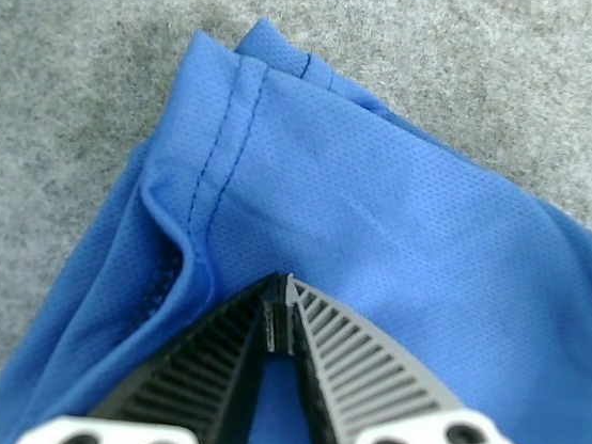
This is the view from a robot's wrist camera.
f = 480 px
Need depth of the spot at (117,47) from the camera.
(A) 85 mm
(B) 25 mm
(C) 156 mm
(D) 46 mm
(C)
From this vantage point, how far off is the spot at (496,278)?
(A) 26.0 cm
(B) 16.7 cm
(B)
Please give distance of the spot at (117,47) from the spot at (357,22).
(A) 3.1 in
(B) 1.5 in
(A)
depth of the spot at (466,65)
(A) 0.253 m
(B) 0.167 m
(B)
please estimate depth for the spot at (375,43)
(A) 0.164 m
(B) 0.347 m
(A)
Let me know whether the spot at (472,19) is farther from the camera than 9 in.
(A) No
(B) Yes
(A)
